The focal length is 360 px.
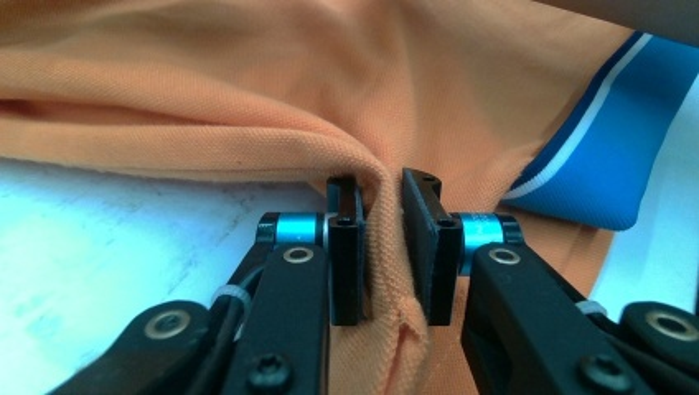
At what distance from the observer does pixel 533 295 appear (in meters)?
0.063

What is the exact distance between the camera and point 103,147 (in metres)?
0.109

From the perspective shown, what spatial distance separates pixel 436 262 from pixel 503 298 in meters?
0.021

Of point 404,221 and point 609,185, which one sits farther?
point 609,185

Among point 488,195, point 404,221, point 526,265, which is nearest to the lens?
point 526,265

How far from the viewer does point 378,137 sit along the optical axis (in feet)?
0.421

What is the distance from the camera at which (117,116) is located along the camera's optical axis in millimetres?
121

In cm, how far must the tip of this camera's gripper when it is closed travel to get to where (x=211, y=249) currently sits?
5.7

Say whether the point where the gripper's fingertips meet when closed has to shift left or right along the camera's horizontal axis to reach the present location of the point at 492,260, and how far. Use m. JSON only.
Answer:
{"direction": "right", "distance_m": 0.020}

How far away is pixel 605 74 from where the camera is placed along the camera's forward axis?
17.4cm

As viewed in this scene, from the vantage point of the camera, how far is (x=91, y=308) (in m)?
0.115

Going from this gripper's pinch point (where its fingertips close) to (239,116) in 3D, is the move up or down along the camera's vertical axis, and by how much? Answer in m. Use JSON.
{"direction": "up", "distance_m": 0.035}

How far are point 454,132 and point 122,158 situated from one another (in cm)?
12.2

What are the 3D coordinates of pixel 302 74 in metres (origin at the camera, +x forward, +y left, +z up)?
(0.155, 0.020, 0.053)

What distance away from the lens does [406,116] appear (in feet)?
0.458

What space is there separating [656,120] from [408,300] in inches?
6.54

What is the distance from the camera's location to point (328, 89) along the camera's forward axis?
15.0 cm

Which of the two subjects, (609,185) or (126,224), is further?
(609,185)

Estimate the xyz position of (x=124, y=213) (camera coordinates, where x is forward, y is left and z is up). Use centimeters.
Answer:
(11.6, 7.4, -0.5)

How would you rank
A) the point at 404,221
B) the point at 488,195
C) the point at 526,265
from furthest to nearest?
the point at 488,195 > the point at 404,221 > the point at 526,265

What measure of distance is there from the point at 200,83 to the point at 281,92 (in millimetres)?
32

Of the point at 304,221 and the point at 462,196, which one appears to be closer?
the point at 304,221

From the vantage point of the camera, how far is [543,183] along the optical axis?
0.130 m

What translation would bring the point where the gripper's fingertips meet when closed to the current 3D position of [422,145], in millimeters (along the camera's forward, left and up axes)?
(29, -19, 28)

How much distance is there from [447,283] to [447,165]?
6.7 centimetres

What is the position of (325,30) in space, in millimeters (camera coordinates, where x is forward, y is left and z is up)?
(168, 11, 79)
